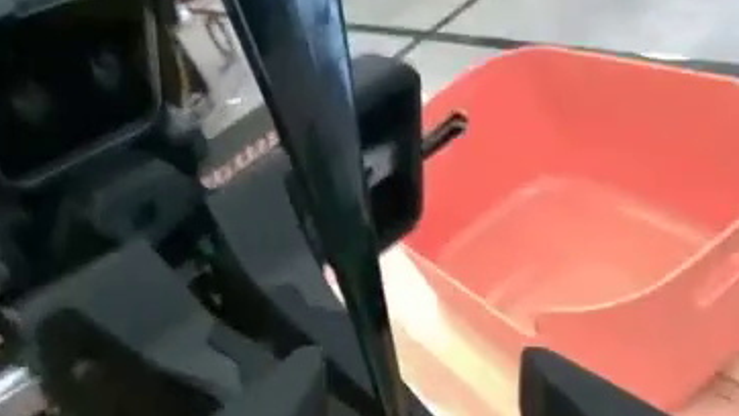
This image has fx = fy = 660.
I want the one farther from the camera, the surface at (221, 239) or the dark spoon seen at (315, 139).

surface at (221, 239)

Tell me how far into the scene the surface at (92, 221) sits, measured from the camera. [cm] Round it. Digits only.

15

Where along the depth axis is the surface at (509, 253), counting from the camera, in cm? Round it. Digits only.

52

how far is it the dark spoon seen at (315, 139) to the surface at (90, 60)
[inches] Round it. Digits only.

3

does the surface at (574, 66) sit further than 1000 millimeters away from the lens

No

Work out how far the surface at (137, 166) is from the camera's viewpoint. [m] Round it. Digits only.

0.16

